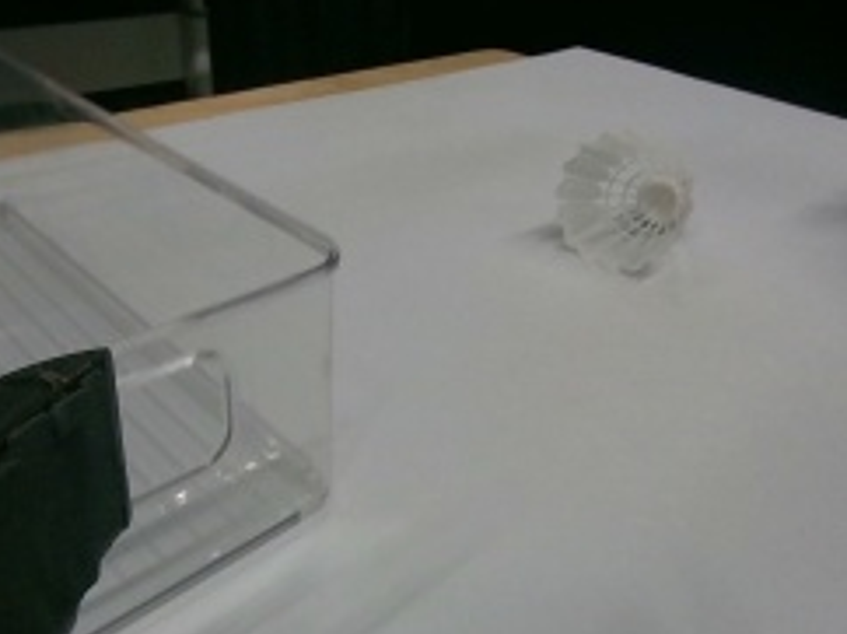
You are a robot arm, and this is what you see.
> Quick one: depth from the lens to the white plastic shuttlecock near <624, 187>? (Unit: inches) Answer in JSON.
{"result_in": 13.9}
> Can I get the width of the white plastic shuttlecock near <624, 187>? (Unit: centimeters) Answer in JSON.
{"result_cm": 6.2}
